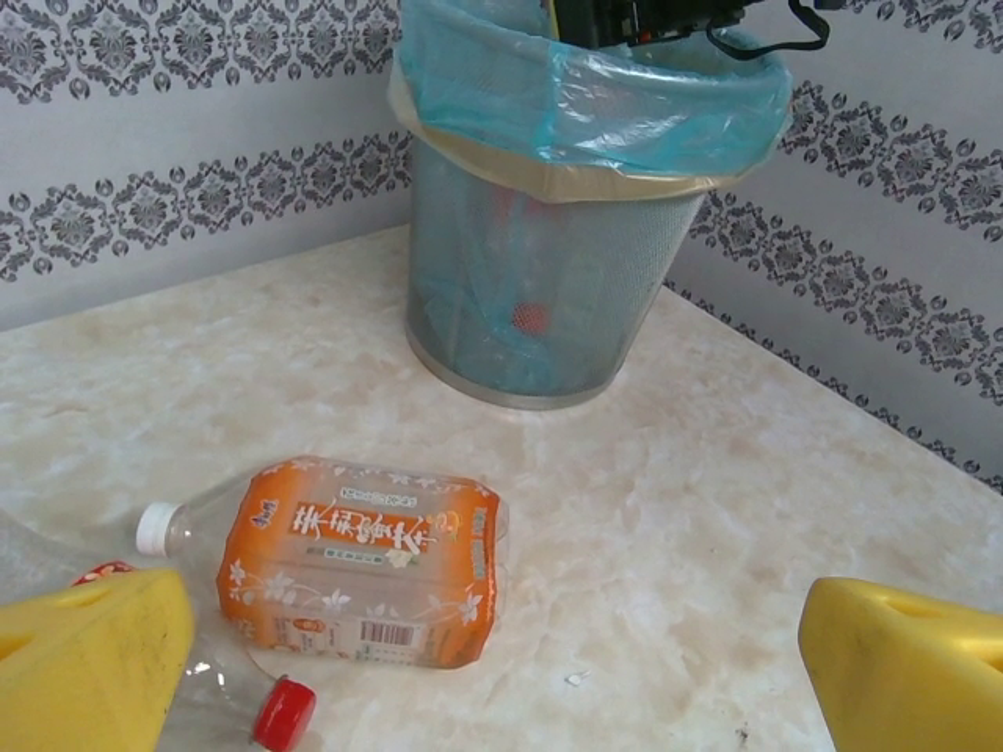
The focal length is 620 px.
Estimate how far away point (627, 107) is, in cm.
33.9
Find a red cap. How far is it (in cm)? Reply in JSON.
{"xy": [284, 719], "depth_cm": 28.4}
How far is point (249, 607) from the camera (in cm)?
30.5
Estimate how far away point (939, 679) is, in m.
0.067
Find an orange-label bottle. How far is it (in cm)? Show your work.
Location: (361, 563)
Endpoints: (226, 544), (496, 578)
Size in pixels = sqrt((496 - 226)**2 + (578 - 544)**2) = 272 px
True size ~ 13.9 cm
Depth = focal length * true size / size in pixels = 620 * 13.9 / 272 = 31.7 cm
